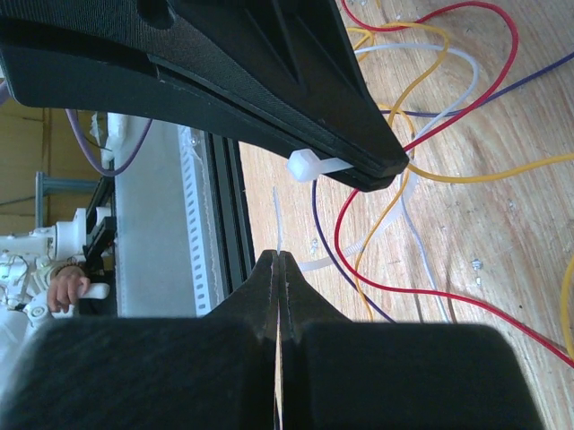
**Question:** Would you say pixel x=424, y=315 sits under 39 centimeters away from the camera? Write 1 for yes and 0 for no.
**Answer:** 1

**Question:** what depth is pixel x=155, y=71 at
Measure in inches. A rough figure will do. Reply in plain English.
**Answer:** The camera is separated from pixel x=155, y=71 by 4 inches.

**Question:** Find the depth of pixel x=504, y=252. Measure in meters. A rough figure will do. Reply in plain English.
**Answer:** In camera coordinates, pixel x=504, y=252 has a depth of 0.15 meters.

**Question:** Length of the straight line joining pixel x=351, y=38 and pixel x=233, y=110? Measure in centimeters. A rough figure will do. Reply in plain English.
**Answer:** In the real scene, pixel x=351, y=38 and pixel x=233, y=110 are separated by 16 centimeters, point to point.

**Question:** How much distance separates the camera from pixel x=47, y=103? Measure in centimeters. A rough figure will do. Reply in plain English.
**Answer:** The range from the camera to pixel x=47, y=103 is 11 centimeters.

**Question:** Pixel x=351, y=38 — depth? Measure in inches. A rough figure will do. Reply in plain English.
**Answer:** Measured from the camera, pixel x=351, y=38 is 9 inches away.

